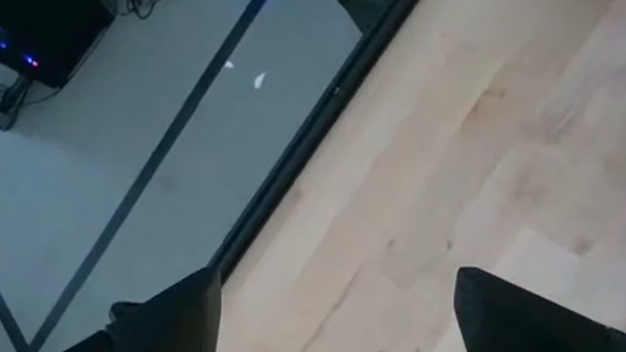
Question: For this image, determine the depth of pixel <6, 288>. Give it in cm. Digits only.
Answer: 207.5

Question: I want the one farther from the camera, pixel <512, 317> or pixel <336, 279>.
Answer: pixel <336, 279>

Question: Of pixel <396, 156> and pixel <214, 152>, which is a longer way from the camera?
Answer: pixel <214, 152>

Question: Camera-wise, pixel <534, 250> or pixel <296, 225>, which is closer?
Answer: pixel <534, 250>

